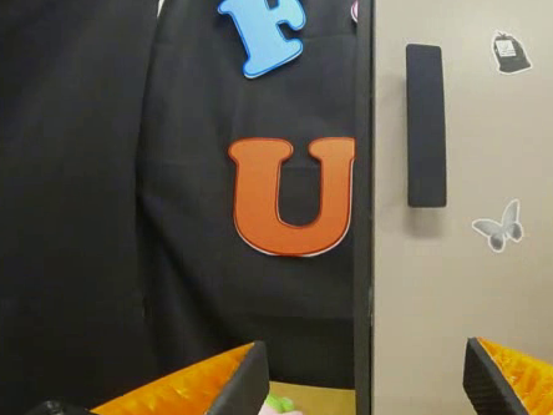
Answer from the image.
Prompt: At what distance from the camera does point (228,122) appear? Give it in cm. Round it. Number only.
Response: 90

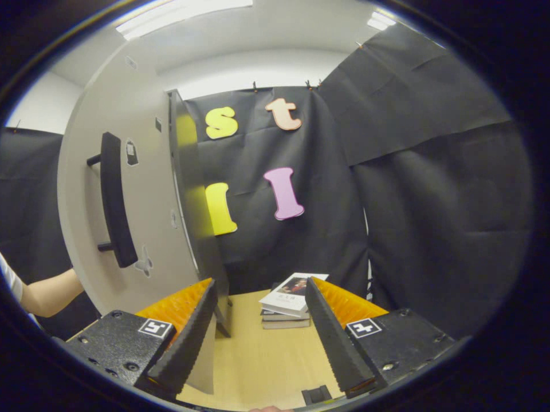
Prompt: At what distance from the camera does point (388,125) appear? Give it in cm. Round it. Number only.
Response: 62

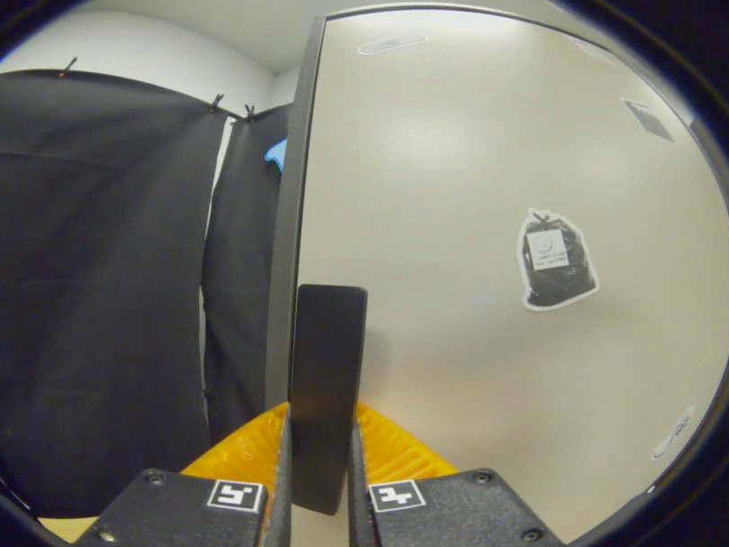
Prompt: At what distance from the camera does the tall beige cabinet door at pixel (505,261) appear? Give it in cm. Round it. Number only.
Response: 13

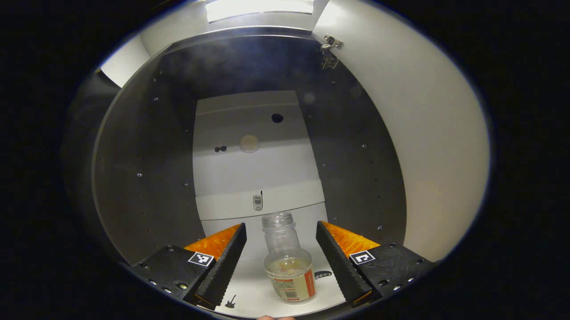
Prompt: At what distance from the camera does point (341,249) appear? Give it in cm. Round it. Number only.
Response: 8

